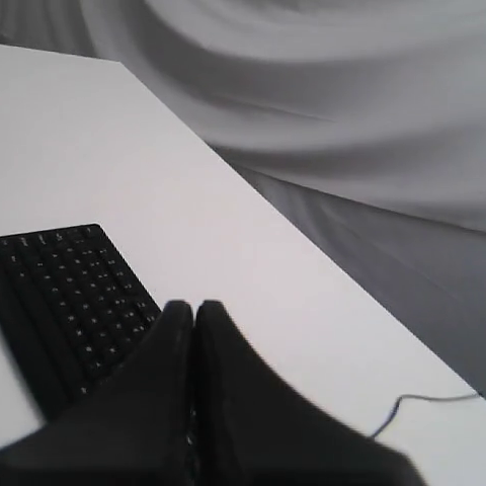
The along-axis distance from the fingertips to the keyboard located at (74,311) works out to 12 in.
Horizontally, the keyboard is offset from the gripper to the left.
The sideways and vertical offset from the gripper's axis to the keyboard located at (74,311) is 4 in to the left and 7 in down.
